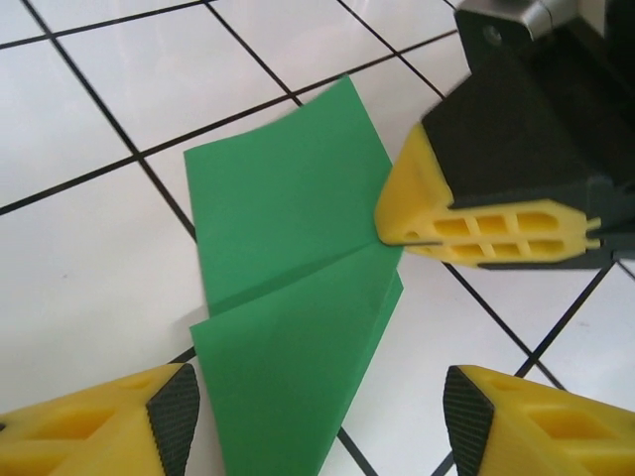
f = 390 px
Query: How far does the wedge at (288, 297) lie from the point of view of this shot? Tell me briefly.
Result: Depth: 18.1 centimeters.
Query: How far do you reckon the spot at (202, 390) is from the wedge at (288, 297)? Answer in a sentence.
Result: My estimate is 5.3 centimeters.
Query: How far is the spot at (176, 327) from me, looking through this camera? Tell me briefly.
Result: Estimated at 16.4 centimeters.
